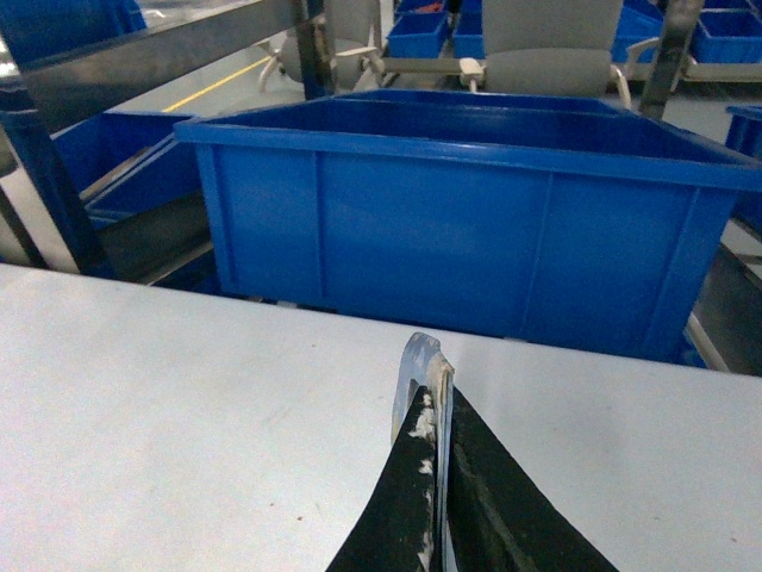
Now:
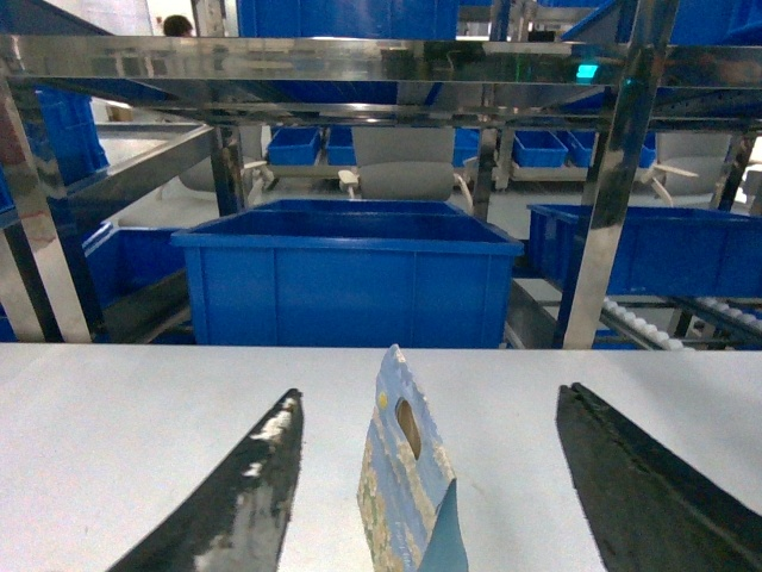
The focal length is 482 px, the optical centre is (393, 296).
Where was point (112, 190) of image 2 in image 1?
[133, 62]
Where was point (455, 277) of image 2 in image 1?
[621, 219]
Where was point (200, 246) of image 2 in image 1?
[214, 142]
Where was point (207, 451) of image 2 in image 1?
[146, 498]
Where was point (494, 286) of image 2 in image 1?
[694, 242]
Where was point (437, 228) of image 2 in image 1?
[588, 133]
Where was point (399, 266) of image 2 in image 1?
[521, 193]
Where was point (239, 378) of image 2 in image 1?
[241, 358]
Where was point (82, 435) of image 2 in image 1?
out of view
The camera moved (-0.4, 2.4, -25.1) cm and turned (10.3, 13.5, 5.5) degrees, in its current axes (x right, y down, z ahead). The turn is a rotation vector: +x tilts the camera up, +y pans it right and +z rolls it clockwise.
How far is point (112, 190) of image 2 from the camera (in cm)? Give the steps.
Match in image 1: (133, 62)
Lens distortion: small
Corrected for the turn = (133, 62) rotated by (-10.3, -13.5, -5.5) degrees = (-33, 164)
Shift in x = -33 - 112 = -145 px
Pixels from centre = -33 - 393 = -426 px
Depth = (focal length · move right - pixels from centre · move ahead) / shift = (482 · (-0.4) - (-426) · (-25.1)) / (-145) = (-192.8 - 10692.6) / (-145) = -10885.4 / (-145) = 75.1 cm
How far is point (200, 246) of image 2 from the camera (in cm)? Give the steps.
Match in image 1: (214, 142)
Lens distortion: small
Corrected for the turn = (214, 142) rotated by (-10.3, -13.5, -5.5) degrees = (68, 245)
Shift in x = 68 - 200 = -132 px
Pixels from centre = 68 - 393 = -325 px
Depth = (focal length · move right - pixels from centre · move ahead) / shift = (482 · (-0.4) - (-325) · (-25.1)) / (-132) = (-192.8 - 8157.5) / (-132) = -8350.3 / (-132) = 63.3 cm
